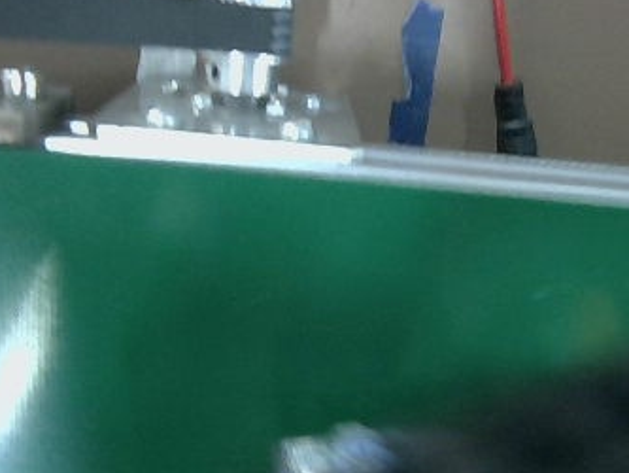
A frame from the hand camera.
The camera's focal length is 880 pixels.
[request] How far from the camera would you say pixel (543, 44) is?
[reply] Roughly 8.7 inches
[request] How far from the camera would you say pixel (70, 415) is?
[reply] Roughly 6.7 inches
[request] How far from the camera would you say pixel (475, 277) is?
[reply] Roughly 6.4 inches
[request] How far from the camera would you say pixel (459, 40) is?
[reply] Roughly 8.6 inches
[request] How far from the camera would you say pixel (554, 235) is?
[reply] Roughly 6.3 inches
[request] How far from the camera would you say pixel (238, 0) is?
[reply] Roughly 7.0 inches
